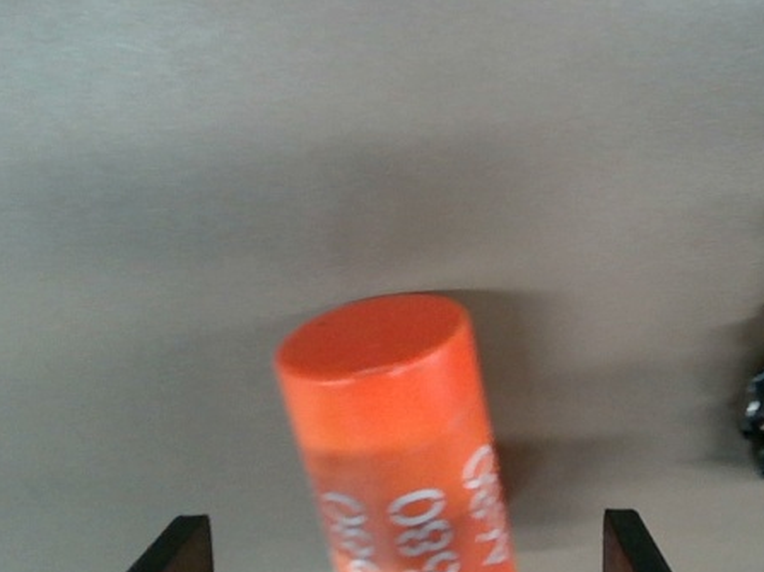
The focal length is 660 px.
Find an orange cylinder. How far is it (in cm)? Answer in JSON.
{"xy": [382, 385], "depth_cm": 14.1}
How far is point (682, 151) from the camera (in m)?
0.154
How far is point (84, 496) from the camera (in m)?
0.206
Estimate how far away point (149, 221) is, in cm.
17.2
